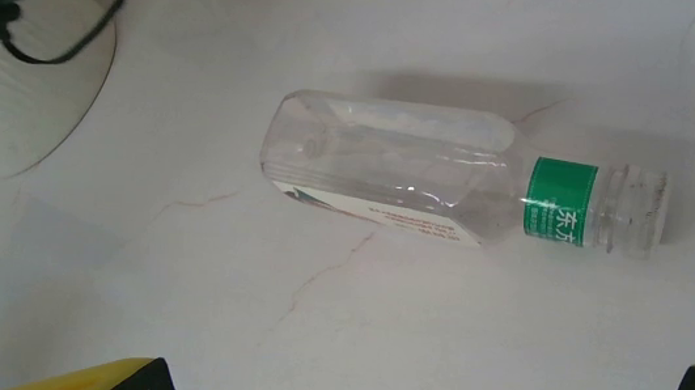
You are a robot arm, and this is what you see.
The actual length of the bottle at pixel <452, 174> is close to 0.202 meters.
The real-world width of the bottle at pixel <452, 174> is close to 0.064 meters.
The estimated depth of the bottle at pixel <452, 174> from the camera is 0.245 meters.
